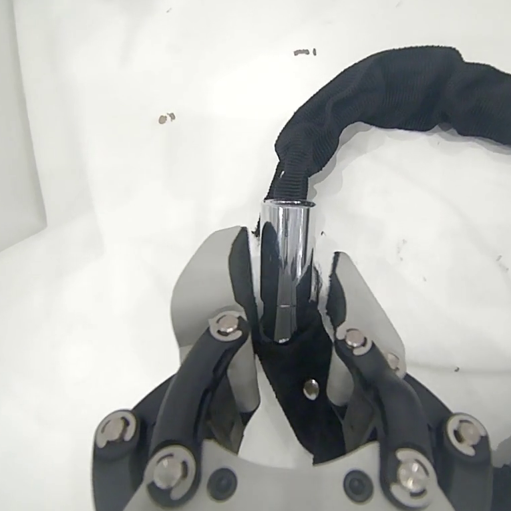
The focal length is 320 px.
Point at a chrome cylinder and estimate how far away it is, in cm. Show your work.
Location: (288, 282)
Edge pixels: (288, 200), (288, 340)
Size in the image = 340 − 200 = 140 px
True size ≈ 4.7 cm
Distance = focal length × true size / size in the image = 320 × 4.7 / 140 = 10.7 cm
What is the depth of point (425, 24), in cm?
16.1
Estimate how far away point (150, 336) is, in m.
0.14
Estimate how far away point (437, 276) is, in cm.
13.5
